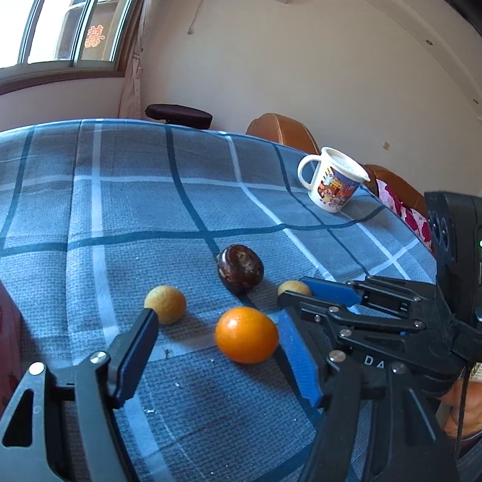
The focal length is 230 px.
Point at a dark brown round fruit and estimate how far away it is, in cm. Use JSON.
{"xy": [240, 270], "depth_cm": 17.3}
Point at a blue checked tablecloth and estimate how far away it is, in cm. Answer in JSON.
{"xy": [121, 207], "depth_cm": 21.0}
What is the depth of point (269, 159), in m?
0.374
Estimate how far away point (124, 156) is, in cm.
25.8
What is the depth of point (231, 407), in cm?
11.3
